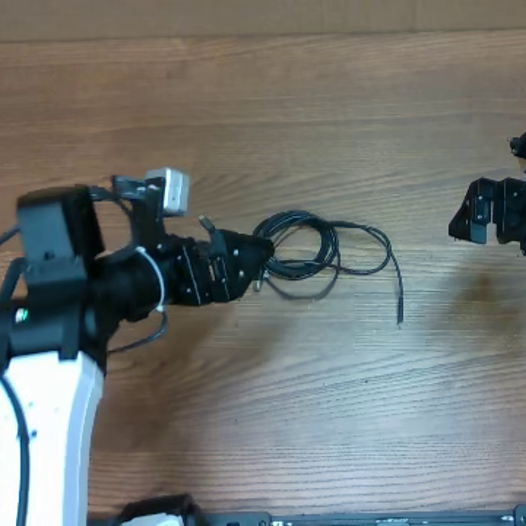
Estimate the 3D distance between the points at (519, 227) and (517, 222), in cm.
0.5
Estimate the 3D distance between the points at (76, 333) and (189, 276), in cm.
14.4
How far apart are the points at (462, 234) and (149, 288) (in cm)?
33.1
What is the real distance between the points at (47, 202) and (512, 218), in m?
0.43
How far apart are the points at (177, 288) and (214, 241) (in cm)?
5.8
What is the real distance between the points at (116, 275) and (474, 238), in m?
0.35
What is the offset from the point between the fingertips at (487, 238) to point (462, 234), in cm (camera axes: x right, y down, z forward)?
-3.8, -0.3, -5.7
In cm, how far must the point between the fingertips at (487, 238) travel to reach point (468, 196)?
9.1
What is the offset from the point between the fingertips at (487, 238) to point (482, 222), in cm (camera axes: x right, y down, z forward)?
-2.3, -1.3, -9.5
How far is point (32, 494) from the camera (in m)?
0.43
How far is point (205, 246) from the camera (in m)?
0.73
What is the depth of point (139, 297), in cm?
59.6
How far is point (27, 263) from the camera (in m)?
0.53
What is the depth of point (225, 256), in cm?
61.0
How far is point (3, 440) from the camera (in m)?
0.45
